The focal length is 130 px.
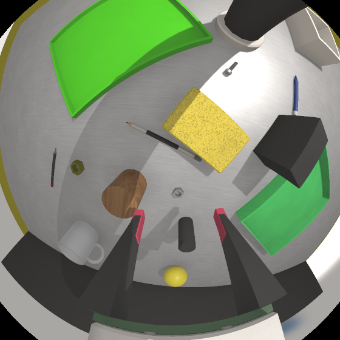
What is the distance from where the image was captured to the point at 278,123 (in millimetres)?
162

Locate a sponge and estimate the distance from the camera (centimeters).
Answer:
(205,130), 16.3 centimeters

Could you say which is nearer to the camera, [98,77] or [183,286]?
[98,77]

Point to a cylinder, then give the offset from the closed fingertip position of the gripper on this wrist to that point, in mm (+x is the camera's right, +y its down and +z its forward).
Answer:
[124,194], offset (-68, -16, 29)

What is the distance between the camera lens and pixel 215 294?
352mm

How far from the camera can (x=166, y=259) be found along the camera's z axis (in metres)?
0.309

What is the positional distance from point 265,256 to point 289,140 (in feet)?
1.375

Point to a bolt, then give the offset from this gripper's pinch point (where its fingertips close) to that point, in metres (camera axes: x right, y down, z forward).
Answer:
[231, 67], offset (0.084, -0.201, 0.012)

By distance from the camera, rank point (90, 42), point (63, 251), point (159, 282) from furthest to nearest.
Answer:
point (159, 282) > point (63, 251) > point (90, 42)

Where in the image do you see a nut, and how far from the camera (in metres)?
[179,195], 0.228 metres

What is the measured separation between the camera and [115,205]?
170 mm

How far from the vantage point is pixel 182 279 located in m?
0.268

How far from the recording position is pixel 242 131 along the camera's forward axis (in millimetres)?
160

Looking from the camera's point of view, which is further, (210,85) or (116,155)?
(116,155)

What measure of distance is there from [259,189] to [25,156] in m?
0.610

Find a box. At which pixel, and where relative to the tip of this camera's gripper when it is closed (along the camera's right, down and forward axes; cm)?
(293, 147), offset (14.5, -7.5, -1.7)

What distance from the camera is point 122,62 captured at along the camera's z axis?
15.4 cm

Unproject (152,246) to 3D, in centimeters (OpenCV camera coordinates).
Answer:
(-4.3, 18.9, 29.1)

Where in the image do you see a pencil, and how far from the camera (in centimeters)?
[165,140], 19.5 centimeters

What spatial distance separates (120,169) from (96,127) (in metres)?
0.086

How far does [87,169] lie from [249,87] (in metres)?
0.322

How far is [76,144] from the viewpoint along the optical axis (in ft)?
0.686

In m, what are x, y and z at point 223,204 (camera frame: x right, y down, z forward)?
(0.103, 0.066, 0.236)
